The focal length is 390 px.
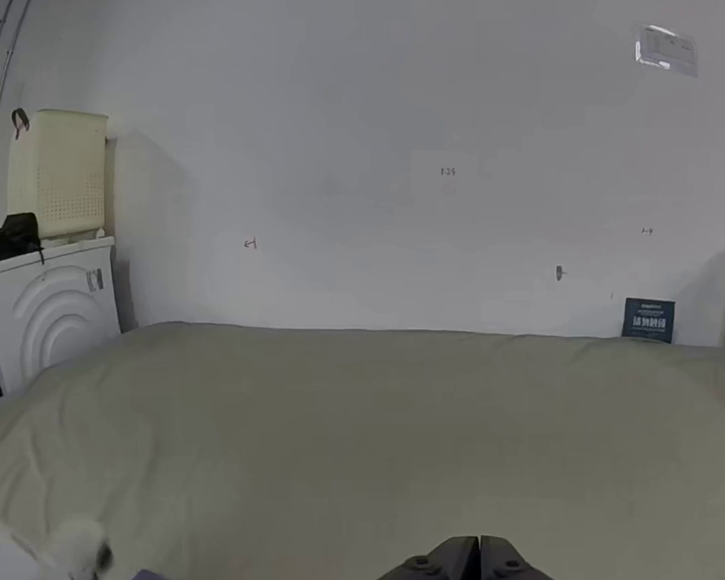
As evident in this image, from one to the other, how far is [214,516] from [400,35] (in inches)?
49.99

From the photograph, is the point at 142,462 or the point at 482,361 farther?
the point at 482,361

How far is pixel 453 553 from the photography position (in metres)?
0.083

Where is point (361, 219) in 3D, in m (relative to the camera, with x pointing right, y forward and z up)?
(-0.009, 1.181, 0.212)

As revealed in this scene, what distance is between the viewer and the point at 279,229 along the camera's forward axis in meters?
1.259

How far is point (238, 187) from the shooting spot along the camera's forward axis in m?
1.280

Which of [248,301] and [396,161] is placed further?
[248,301]

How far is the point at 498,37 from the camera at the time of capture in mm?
994

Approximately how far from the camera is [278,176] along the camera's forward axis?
4.053 ft

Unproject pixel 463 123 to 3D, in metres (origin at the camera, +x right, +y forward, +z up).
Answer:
(0.261, 1.061, 0.495)

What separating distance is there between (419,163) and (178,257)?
3.008 ft

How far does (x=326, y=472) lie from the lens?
0.428 m

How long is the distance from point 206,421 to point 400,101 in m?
0.984

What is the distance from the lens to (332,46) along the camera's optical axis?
3.710 ft

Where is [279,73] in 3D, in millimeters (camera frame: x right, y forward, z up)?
(-312, 1190, 715)

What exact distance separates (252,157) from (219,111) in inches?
9.42

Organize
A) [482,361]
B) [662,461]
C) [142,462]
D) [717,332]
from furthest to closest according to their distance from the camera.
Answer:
[717,332], [482,361], [142,462], [662,461]

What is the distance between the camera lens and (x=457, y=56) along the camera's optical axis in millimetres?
1035

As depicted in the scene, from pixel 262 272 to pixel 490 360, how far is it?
81.9 cm

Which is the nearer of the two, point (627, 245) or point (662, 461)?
point (662, 461)

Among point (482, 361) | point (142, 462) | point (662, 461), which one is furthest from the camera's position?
point (482, 361)

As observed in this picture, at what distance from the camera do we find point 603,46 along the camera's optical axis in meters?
0.904

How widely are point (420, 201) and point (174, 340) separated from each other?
0.844 meters
